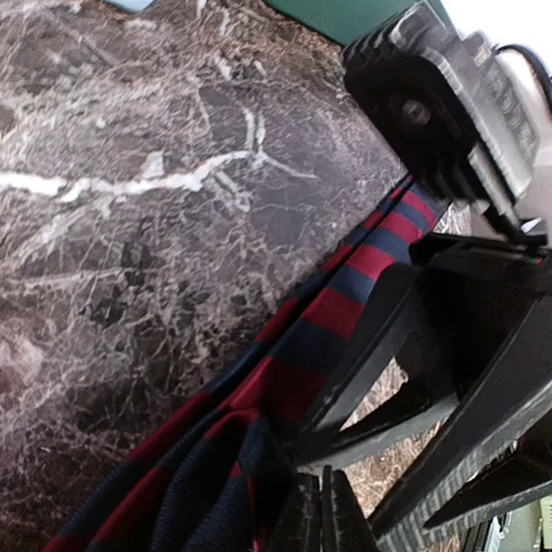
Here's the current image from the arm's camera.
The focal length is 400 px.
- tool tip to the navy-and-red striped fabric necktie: 3.1 cm.
